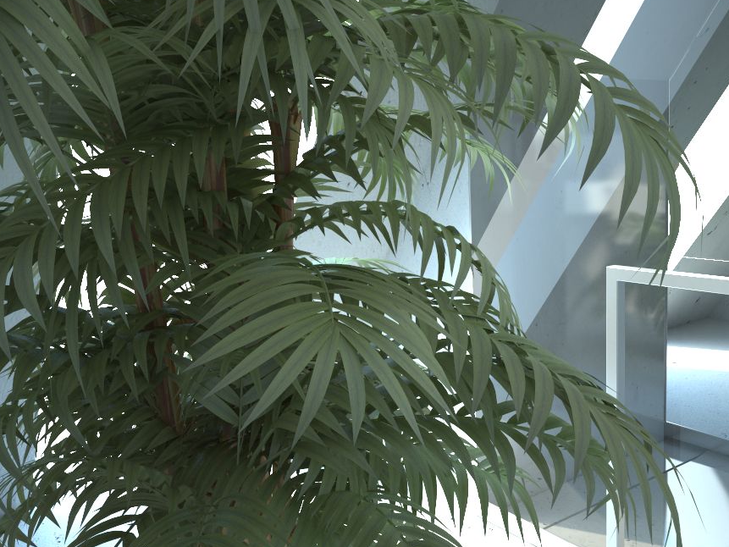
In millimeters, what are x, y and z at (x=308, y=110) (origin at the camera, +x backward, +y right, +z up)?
(-669, -50, 146)

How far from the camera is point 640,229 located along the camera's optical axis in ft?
5.75

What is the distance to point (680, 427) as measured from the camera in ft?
5.68

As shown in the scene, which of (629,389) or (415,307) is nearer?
(415,307)

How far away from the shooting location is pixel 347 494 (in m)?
0.72

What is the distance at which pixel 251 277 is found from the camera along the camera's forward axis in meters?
0.53

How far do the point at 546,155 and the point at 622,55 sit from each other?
0.33 metres

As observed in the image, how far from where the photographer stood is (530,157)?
6.57 feet

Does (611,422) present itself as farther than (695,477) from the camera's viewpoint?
No

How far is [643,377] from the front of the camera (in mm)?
1799

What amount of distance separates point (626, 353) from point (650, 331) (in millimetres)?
95

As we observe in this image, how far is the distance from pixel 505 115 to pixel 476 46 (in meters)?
0.13

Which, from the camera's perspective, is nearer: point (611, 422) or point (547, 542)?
point (611, 422)

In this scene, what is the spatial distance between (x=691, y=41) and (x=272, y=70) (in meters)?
1.21

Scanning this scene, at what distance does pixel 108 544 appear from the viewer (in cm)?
231

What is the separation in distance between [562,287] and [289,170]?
1.29 metres

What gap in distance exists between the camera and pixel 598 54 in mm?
1786

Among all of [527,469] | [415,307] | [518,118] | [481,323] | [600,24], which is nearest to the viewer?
[415,307]

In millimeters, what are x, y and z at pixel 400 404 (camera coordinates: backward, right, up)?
(-447, 22, -78)

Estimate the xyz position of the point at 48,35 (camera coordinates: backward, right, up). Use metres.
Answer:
(-0.43, -0.18, 0.14)

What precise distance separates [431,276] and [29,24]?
2.03 m

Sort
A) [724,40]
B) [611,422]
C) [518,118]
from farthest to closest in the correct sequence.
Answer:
[518,118] → [724,40] → [611,422]

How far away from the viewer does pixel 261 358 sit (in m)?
0.45
